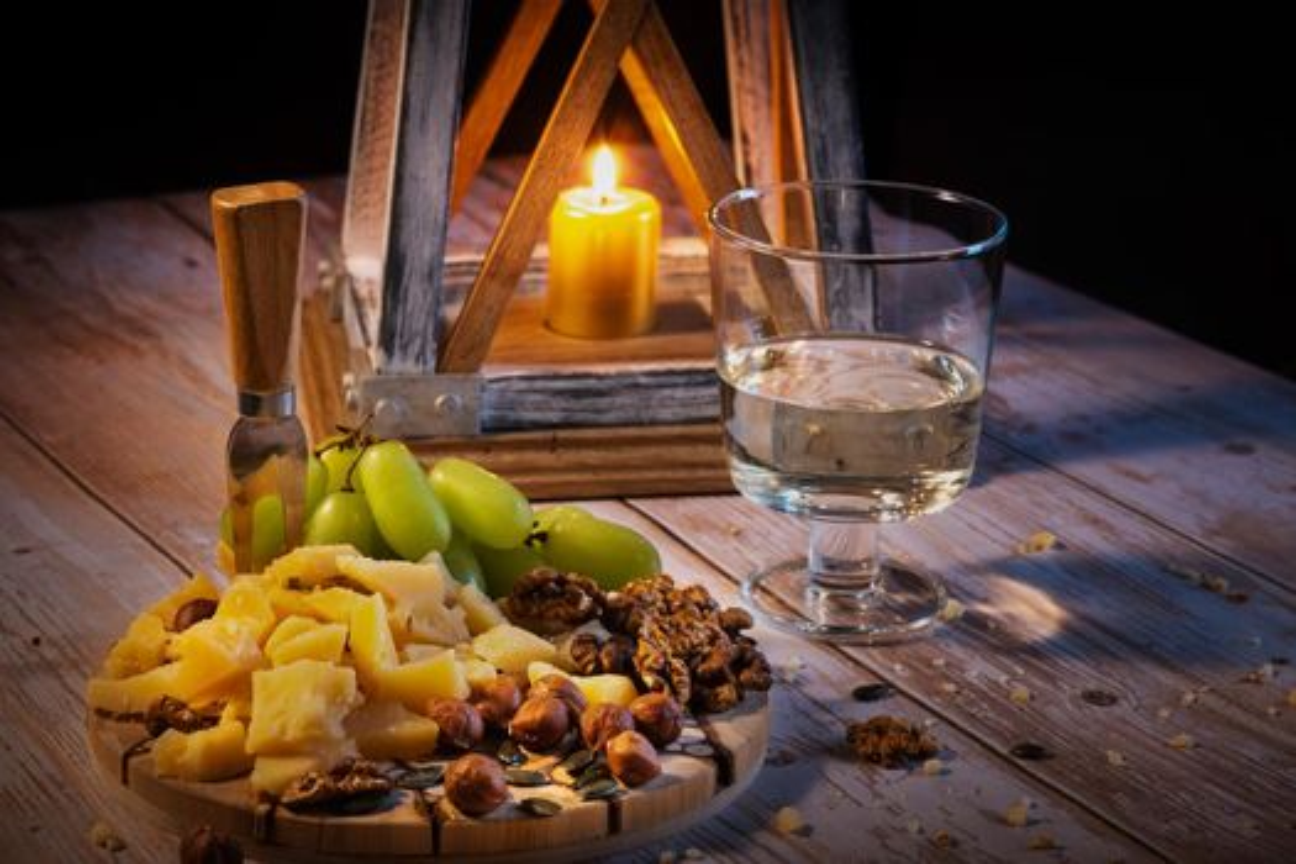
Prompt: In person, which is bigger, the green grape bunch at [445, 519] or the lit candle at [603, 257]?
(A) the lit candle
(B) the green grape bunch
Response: (B) the green grape bunch

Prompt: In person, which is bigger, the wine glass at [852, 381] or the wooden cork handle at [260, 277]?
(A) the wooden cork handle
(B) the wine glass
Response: (B) the wine glass

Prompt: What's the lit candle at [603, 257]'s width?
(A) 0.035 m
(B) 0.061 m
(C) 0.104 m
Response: (A) 0.035 m

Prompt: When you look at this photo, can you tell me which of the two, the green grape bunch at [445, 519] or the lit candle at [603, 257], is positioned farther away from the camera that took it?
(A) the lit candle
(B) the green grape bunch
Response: (A) the lit candle

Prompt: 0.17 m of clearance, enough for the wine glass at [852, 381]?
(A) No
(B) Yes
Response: (B) Yes

